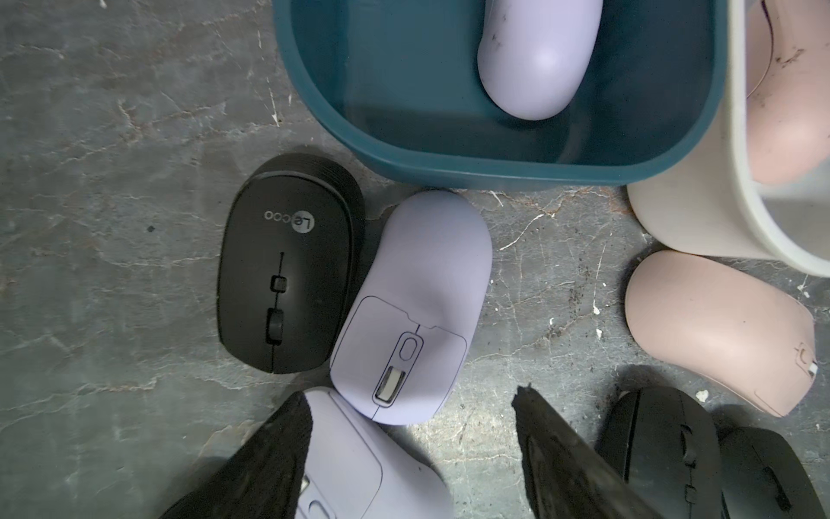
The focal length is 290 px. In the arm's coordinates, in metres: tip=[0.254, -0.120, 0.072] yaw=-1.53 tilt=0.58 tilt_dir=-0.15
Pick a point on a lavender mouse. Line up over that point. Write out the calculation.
Lavender mouse: pixel (359, 463)
Spot straight below the gripper: (405, 379)
Offset right in the image ≈ -0.019 m
Offset up in the image ≈ -0.032 m
Image right, in the arm's axes = (cos(yaw), sin(yaw)) = (cos(-1.53), sin(-1.53)) = (0.041, -0.999)
Image up, in the arm's axes = (-sin(yaw), cos(yaw)) = (0.999, 0.041)
Move = offset right * image right + offset up * image up = -0.019 * (0.041, -0.999) + (-0.032) * (0.999, 0.041) = (-0.033, 0.018) m
Goal = tip + move = (0.254, -0.120) + (-0.033, 0.018) = (0.221, -0.102) m
Distance to move = sqrt((-0.033)^2 + 0.018^2) = 0.038 m
Lined up before moving (within 0.02 m)? 0.038 >= 0.02, so no
